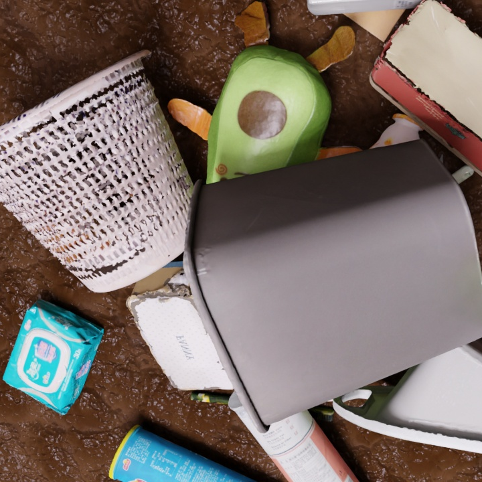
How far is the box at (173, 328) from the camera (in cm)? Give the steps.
Edge pixels: (159, 269), (211, 390)
True size across the line of sight ≈ 15.0 cm
Size in the image = sqrt((211 - 159)^2 + (390 - 269)^2) = 132 px
Focal length ≈ 610 px
Distance from the camera = focal length * true size / size in the image = 610 * 15.0 / 132 = 69.3 cm
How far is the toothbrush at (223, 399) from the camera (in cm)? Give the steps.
Edge pixels: (190, 393), (332, 414)
True size across the line of sight ≈ 18.1 cm
Size in the image = sqrt((332 - 190)^2 + (414 - 393)^2) = 144 px
Distance from the camera = focal length * true size / size in the image = 610 * 18.1 / 144 = 76.7 cm
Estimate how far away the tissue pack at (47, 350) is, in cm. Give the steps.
Edge pixels: (70, 311), (34, 398)
True size across the line of sight ≈ 12.2 cm
Size in the image = sqrt((70 - 34)^2 + (398 - 311)^2) = 94 px
Distance from the camera = focal length * true size / size in the image = 610 * 12.2 / 94 = 79.2 cm
